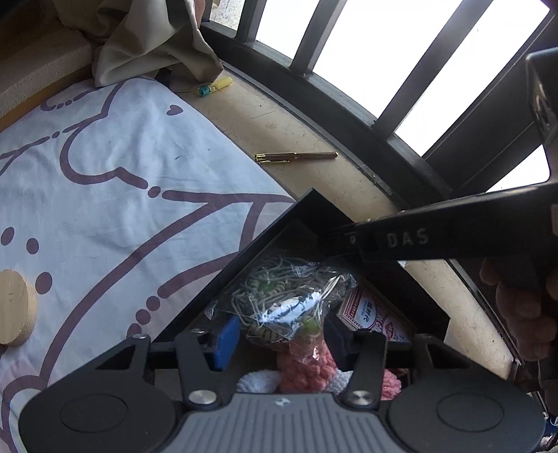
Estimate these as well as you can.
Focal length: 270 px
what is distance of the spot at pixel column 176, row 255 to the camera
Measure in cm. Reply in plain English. I'd say 21.5 centimetres.
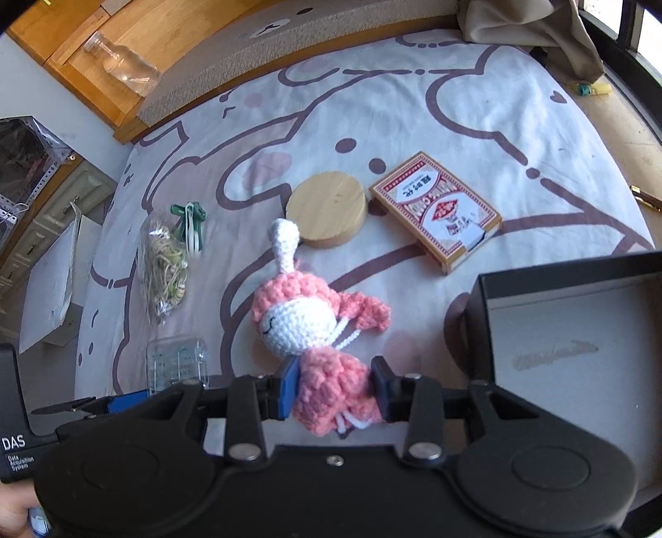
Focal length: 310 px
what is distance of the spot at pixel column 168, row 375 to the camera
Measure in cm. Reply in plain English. I'd say 23.3 centimetres.
